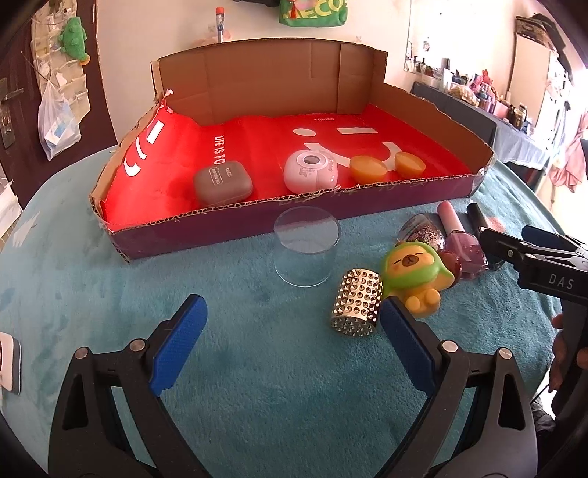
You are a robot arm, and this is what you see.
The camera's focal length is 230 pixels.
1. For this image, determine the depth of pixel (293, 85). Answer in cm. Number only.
30.5
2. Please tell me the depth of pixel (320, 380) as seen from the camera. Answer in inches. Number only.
3.8
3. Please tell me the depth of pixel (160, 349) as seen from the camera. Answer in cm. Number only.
6.4
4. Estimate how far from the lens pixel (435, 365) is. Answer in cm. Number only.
5.7
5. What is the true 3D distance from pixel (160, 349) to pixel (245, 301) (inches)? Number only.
2.7
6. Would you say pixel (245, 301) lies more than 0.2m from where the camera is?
no
